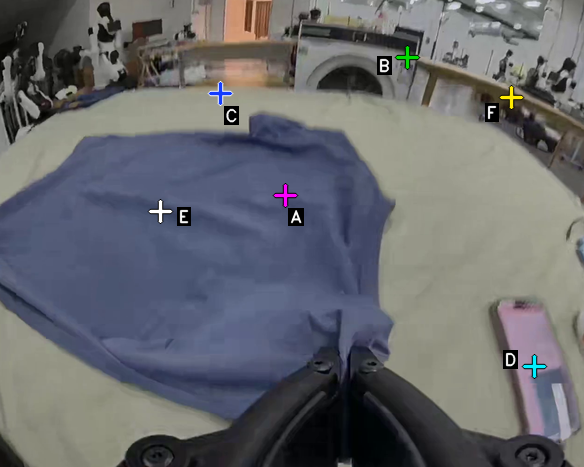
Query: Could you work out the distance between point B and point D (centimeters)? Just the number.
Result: 134.8
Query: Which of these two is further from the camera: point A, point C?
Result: point C
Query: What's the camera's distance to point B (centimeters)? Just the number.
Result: 100.9
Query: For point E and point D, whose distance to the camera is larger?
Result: point E
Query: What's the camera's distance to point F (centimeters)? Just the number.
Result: 92.8
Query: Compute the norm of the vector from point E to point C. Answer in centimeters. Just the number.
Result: 68.5
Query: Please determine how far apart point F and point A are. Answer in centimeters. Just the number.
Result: 145.2
